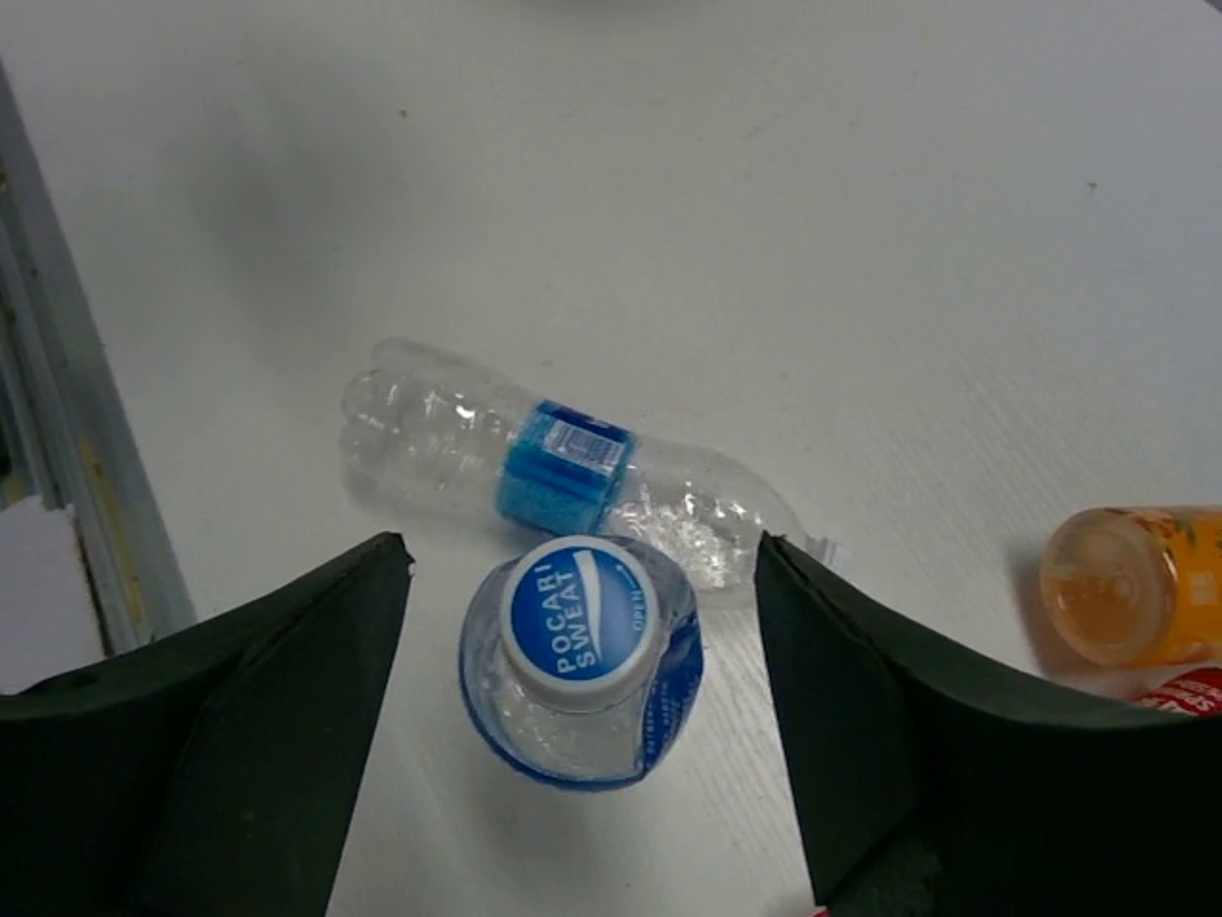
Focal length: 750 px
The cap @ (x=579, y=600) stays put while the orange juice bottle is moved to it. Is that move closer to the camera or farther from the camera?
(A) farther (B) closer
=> (B) closer
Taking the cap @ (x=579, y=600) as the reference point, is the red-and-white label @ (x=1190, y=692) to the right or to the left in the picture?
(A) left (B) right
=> (B) right
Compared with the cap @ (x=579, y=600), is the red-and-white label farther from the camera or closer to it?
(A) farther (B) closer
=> (A) farther
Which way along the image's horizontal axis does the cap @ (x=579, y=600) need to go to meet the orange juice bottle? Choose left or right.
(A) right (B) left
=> (A) right
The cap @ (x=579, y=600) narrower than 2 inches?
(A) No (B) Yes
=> (B) Yes
